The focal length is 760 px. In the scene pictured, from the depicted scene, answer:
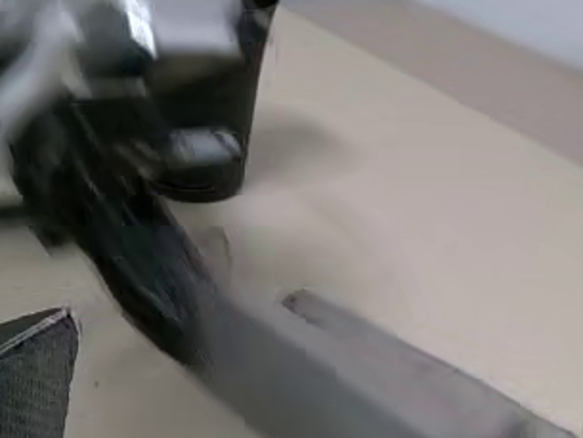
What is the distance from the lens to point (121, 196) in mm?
242

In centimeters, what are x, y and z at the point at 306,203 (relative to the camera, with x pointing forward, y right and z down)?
(46.1, 0.9, -0.9)

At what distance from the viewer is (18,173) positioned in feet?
0.803

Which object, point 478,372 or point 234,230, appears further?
point 234,230

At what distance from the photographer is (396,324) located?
35.9 cm

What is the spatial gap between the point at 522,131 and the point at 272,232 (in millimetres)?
273

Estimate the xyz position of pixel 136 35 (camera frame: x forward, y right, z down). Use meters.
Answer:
(0.230, -0.046, -0.054)

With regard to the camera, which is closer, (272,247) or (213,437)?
(213,437)

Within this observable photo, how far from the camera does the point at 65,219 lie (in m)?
0.242

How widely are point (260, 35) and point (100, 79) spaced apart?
0.189m

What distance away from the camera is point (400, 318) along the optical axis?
36.2 cm

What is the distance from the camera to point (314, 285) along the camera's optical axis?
382 mm

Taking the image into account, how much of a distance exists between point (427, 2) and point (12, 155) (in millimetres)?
746

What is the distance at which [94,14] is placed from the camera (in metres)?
0.236

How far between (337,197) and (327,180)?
0.022 m

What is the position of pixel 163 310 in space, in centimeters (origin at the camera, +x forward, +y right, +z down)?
(24.4, -4.1, 3.0)

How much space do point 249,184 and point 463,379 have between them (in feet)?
0.667

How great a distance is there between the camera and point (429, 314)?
369 mm

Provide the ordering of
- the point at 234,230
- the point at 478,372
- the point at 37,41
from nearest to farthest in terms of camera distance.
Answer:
the point at 37,41 < the point at 478,372 < the point at 234,230

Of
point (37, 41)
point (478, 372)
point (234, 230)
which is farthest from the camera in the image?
point (234, 230)

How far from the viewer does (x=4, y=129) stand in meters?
0.245
